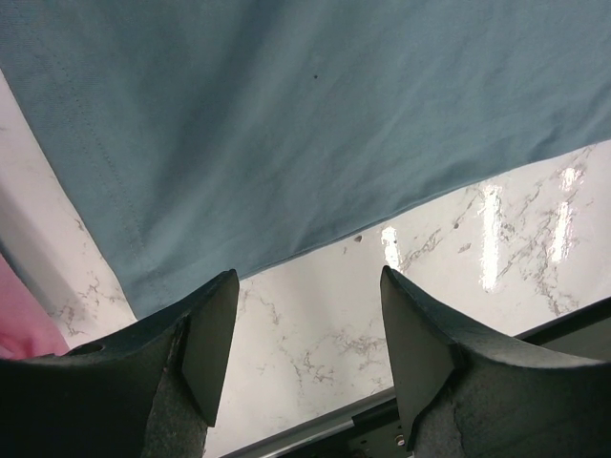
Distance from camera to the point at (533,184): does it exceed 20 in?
No.
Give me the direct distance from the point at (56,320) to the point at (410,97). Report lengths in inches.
9.3 in.
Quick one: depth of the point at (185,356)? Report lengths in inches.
3.5 in.
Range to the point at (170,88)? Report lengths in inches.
6.6 in.
